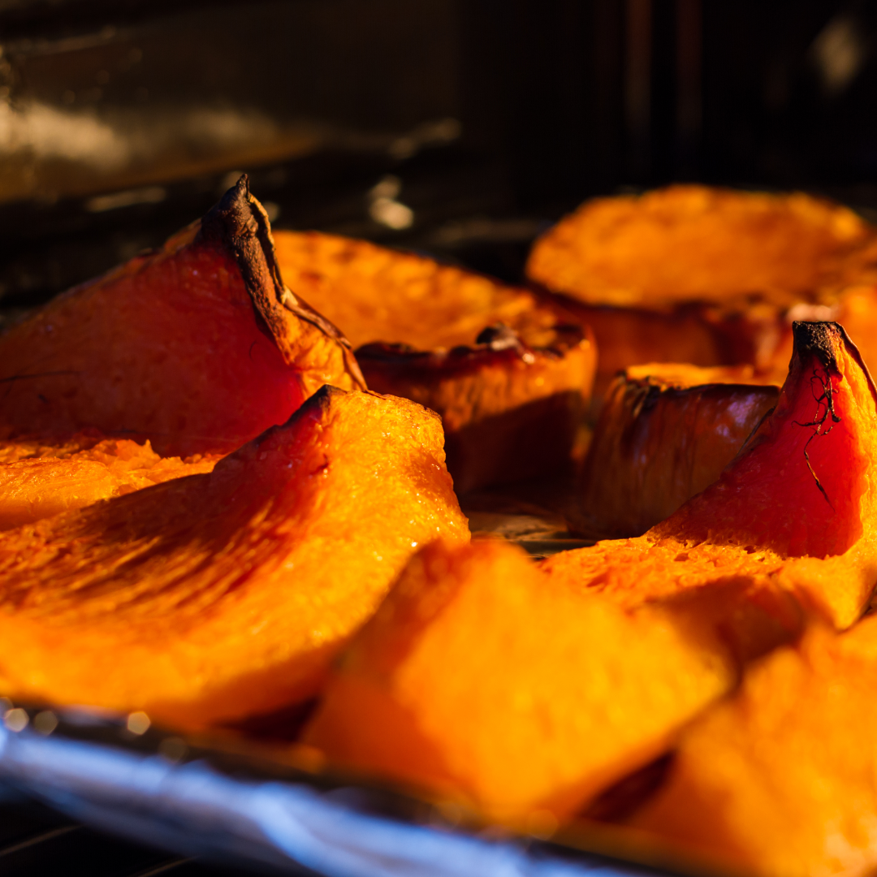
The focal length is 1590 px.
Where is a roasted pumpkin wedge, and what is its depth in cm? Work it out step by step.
Position in the image: (514, 684)
Edges: (325, 691), (735, 677)
Size in the image = √((735 - 325)² + (691 - 677)²) = 410 px
Physical size ≈ 6.5 cm
Depth = focal length · physical size / size in the image = 1590 · 6.5 / 410 = 25.2 cm
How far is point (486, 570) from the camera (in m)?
0.254
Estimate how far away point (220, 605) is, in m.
0.277
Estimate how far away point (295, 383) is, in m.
0.326
